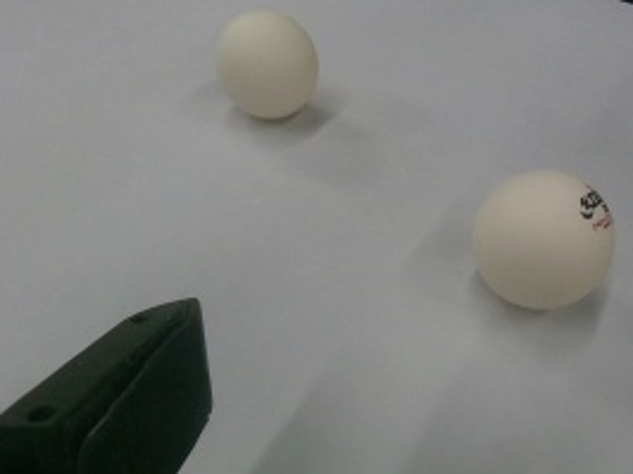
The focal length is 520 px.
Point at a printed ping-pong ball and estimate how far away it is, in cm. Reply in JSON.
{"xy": [546, 220], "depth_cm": 13.2}
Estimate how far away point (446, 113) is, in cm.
22.8
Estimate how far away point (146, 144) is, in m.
0.196
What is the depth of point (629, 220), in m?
0.190
